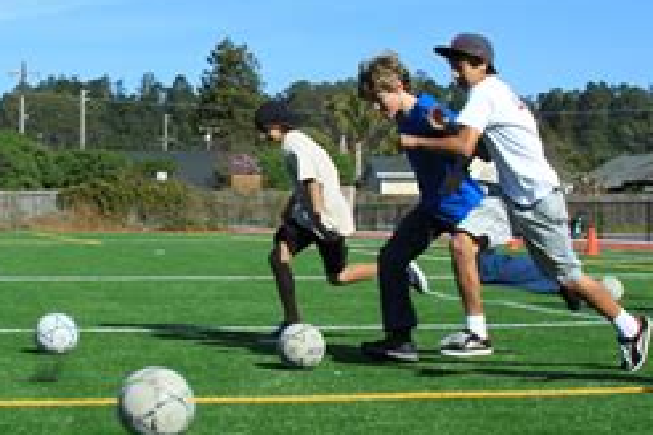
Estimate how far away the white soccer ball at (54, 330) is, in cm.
849.2
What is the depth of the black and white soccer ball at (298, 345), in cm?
777.0
